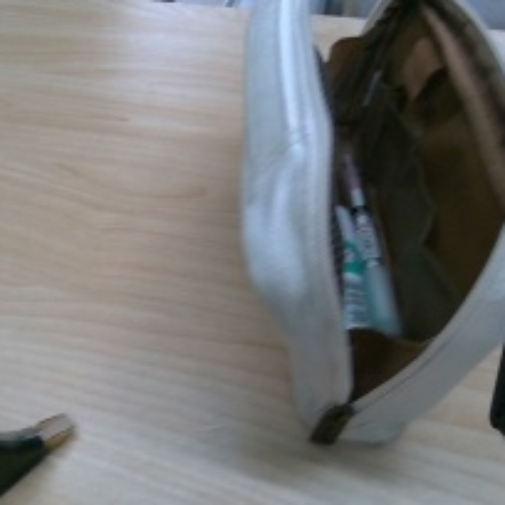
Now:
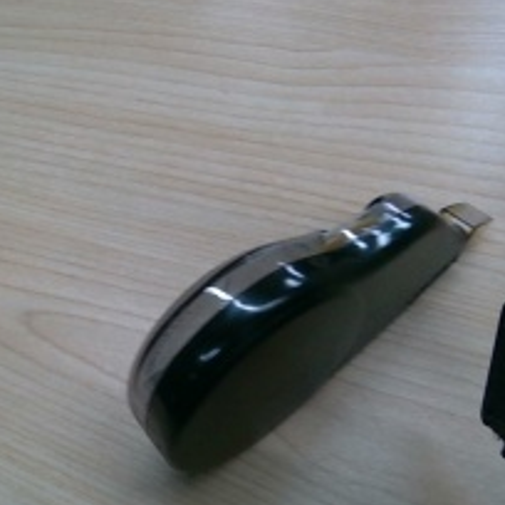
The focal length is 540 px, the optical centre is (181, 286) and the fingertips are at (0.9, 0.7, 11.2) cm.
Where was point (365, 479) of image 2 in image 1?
out of view
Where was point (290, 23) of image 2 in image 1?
[11, 261]
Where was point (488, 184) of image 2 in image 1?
[90, 396]
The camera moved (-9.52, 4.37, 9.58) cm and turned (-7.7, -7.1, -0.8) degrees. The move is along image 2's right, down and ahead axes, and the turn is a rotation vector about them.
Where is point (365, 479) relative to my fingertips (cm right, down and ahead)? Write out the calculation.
In image 1: out of view, so can't triangulate
Depth: about 11.2 cm
Right of the camera = (x - centre x) * depth / focal length = (365 - 181) * 11.2 / 540 = 3.8 cm
Down from the camera = (y - centre y) * depth / focal length = (479 - 286) * 11.2 / 540 = 4.0 cm
From the fingertips = (right, down, depth) - fingertips = (3.8, 4.0, 11.2) - (0.9, 0.7, 11.2) = (2.9, 3.3, 0.0) cm
Is that point where the fingertips would close? no
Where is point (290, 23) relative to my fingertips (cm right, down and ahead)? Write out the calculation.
In image 1: (11, 261)
Lens distortion: small
With the camera's turn undone = (11, 261) rotated by (7.7, 7.1, 0.8) degrees = (81, 187)
Disparity in x = 81 - 290 = -209 px
Pixels from centre = 81 - 181 = -100 px
Depth = (focal length * move right - pixels from centre * move ahead) / disparity = (540 * (-9.52) - (-100) * 9.58) / (-209) = (-5140.8 - (-958)) / (-209) = -4182.8 / (-209) = 20.0 cm
Right of the camera = (x - centre x) * depth / focal length = (290 - 181) * 20.0 / 540 = 4.0 cm
Down from the camera = (y - centre y) * depth / focal length = (23 - 286) * 20.0 / 540 = -9.7 cm
From the fingertips = (right, down, depth) - fingertips = (4.0, -9.7, 20.0) - (0.9, 0.7, 11.2) = (3.1, -10.4, 8.8) cm
Is that point where the fingertips would close? no
